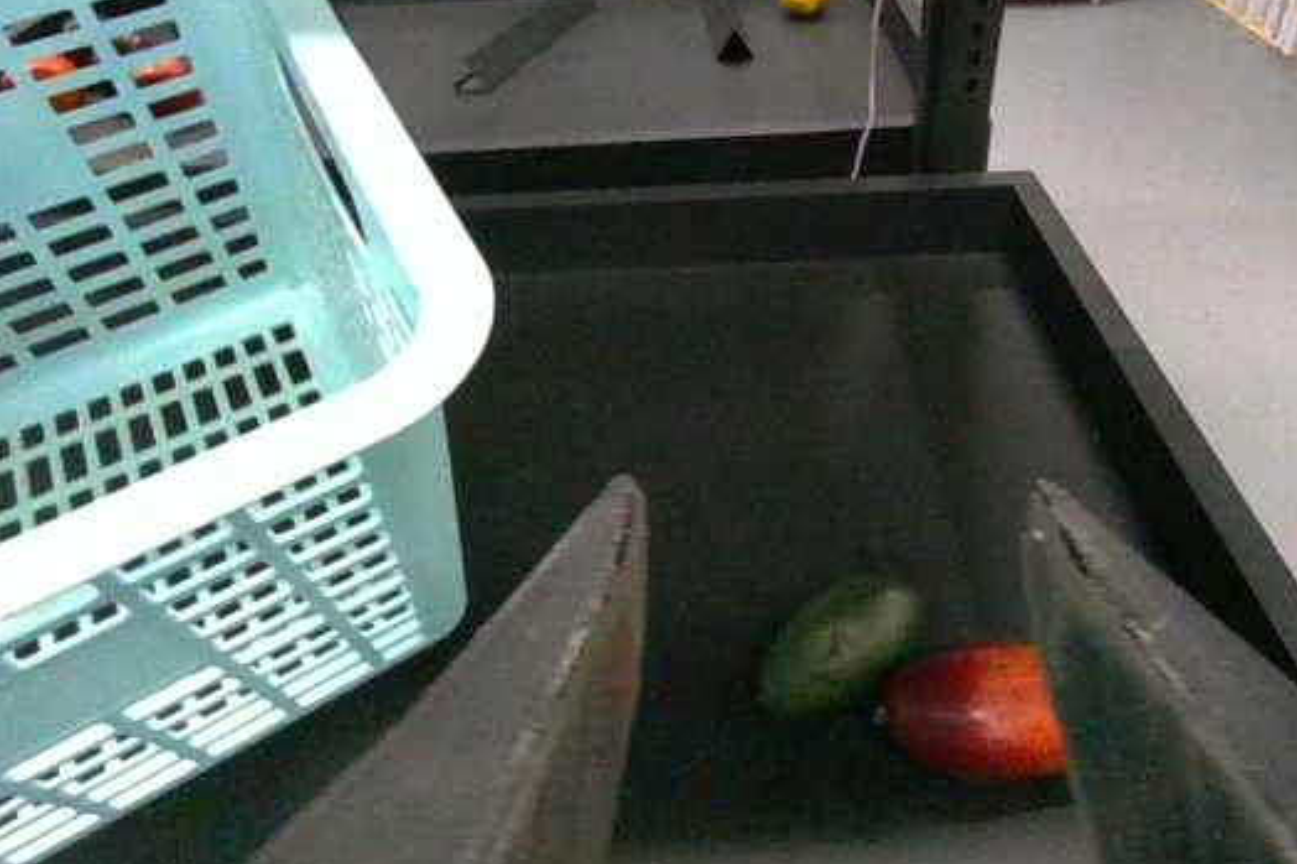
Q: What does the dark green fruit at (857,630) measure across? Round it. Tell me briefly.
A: It's about 5 centimeters across.
